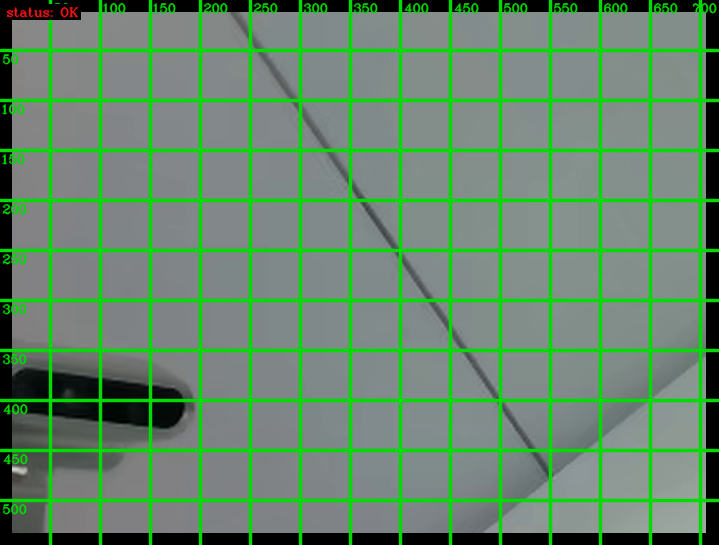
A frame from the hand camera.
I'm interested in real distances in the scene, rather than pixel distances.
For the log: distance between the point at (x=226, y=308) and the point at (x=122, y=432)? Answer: 11.5 inches
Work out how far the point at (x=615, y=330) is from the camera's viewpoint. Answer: 38.3 inches
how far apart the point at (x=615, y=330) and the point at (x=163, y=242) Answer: 11.3 inches
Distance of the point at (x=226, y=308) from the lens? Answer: 36.1 inches
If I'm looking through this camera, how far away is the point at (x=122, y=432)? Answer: 24.7 inches
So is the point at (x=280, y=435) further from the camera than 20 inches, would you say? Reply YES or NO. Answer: YES
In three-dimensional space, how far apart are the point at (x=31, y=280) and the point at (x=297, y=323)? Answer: 6.0 inches
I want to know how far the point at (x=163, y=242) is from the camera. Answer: 35.8 inches
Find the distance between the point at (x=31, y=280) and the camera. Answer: 35.1 inches
